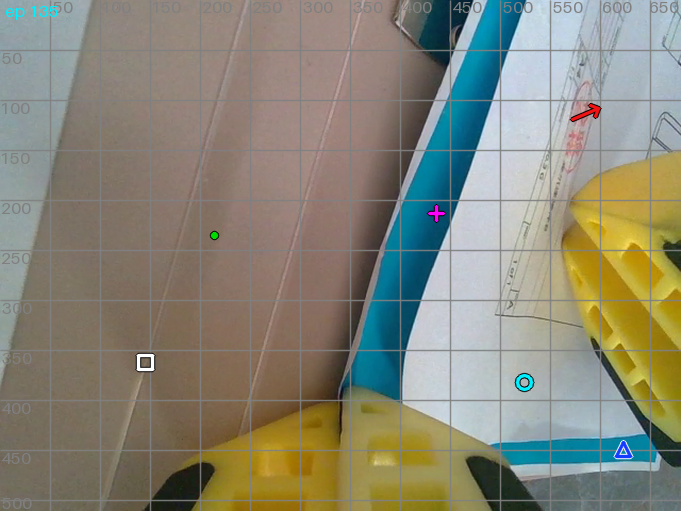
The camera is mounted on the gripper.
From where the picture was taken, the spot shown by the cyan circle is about 13 cm away.
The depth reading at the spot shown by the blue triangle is 17 cm.
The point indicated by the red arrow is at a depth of 13 cm.
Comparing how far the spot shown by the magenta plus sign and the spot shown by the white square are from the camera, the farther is the spot shown by the magenta plus sign.
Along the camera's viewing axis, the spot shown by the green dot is 7 cm out.
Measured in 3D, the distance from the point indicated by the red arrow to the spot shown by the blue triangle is 14 cm.
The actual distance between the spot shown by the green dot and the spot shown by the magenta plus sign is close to 5 cm.
